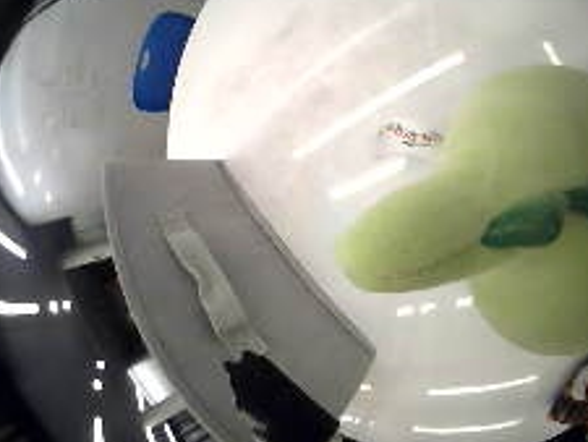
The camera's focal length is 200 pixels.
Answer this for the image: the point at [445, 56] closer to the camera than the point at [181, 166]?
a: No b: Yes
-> b
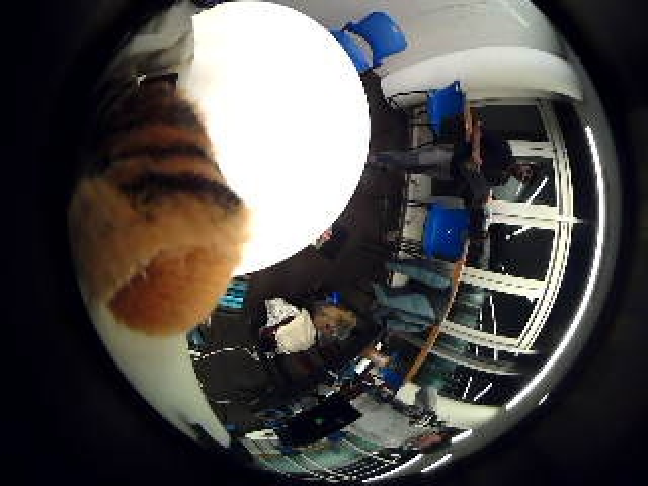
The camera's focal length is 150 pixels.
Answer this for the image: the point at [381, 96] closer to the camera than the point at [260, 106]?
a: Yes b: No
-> b
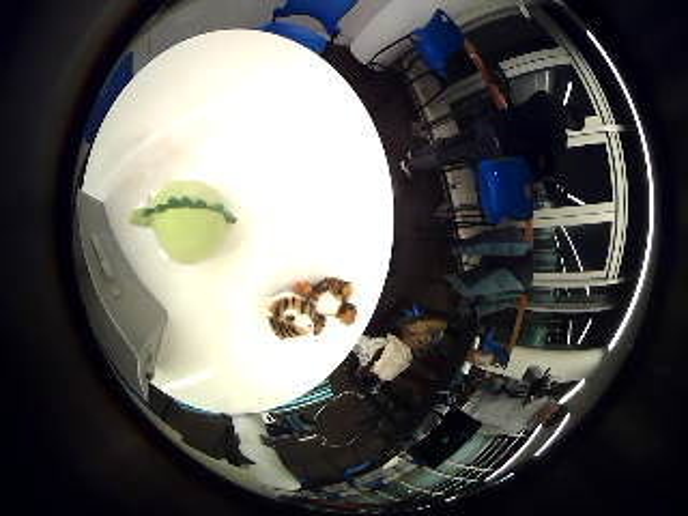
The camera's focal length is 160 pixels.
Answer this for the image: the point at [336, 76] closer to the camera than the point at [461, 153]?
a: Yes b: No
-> a
